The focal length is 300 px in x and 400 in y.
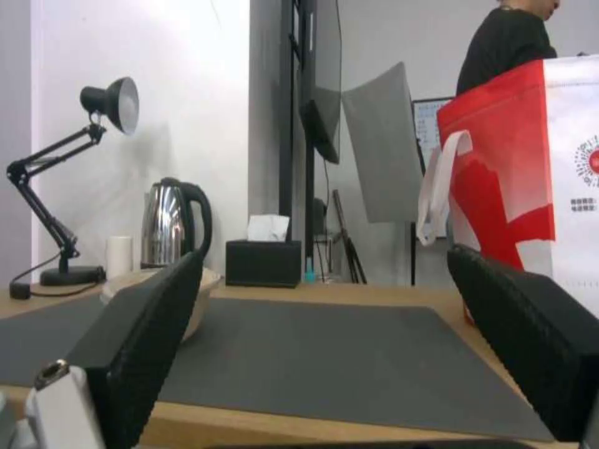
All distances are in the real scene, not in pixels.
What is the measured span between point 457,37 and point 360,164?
167.3cm

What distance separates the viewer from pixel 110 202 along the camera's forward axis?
3.448 ft

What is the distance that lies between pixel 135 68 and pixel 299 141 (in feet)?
2.157

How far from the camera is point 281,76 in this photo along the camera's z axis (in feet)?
3.425

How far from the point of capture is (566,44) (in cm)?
248.2

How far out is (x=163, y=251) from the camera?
860mm

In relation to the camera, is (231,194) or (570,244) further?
(231,194)

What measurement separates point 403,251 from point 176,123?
7.727 feet

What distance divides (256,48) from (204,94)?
0.682 ft

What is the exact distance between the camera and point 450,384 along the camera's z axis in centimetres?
35.5

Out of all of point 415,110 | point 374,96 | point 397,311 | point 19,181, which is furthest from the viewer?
point 415,110

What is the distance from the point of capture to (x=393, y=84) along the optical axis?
160.6cm

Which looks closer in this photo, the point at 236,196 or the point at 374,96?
the point at 236,196

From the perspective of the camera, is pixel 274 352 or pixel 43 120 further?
pixel 43 120

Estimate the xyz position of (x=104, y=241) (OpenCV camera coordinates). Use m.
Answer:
(-0.702, 0.037, 1.060)

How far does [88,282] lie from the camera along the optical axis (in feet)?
2.736

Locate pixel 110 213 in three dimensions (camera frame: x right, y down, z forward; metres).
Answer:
(-0.678, -0.037, 1.053)

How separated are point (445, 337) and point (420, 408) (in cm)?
22.7

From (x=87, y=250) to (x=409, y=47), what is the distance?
2.878 metres

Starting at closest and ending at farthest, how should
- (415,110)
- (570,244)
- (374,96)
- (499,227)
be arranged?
(570,244) → (499,227) → (374,96) → (415,110)

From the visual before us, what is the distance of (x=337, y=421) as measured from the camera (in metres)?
0.286

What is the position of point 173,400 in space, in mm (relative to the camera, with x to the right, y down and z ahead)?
(-133, 132, 308)

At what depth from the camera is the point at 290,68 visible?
104.3cm
